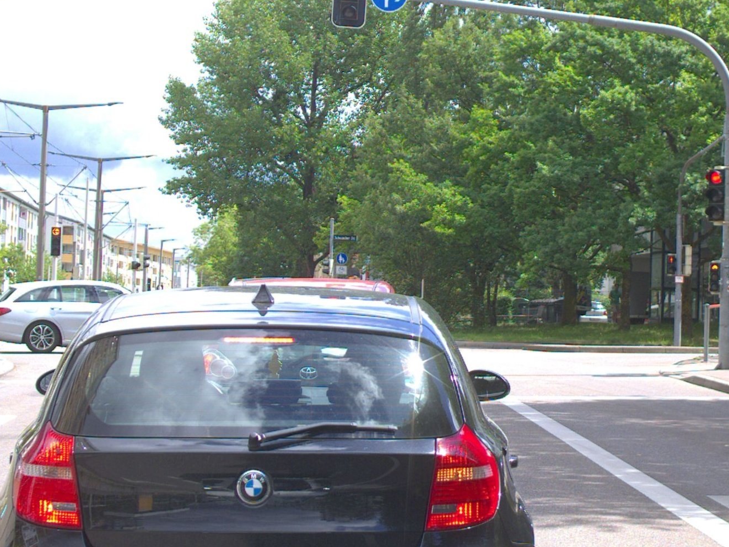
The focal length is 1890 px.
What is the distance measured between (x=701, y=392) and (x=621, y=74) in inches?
1683

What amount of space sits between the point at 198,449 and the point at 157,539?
32 cm

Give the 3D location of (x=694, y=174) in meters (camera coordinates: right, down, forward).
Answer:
(9.60, -2.86, 54.94)

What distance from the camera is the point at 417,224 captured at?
70080 millimetres

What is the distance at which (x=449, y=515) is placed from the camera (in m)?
5.46

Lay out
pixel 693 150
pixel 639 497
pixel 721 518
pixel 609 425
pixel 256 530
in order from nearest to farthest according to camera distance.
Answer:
pixel 256 530
pixel 721 518
pixel 639 497
pixel 609 425
pixel 693 150

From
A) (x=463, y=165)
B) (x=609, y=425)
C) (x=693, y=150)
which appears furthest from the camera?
(x=463, y=165)

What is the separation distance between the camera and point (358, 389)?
6.81m

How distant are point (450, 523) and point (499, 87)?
66.0m

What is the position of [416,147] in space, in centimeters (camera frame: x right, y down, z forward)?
(204, -489, 7393)

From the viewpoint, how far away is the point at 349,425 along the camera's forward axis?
5.71 metres

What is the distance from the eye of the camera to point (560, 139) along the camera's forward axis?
197 ft

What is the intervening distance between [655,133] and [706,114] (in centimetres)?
594

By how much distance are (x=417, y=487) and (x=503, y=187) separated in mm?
58983

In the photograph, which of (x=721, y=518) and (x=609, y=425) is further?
(x=609, y=425)

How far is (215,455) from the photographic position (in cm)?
527

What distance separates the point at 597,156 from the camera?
57.7 metres

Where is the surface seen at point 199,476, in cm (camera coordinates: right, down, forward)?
(-46, 56, 528)

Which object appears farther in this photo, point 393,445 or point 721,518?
point 721,518

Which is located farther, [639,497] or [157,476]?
[639,497]

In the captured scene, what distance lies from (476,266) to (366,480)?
65.4m

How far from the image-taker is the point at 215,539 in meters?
5.25

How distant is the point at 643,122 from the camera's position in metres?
66.1
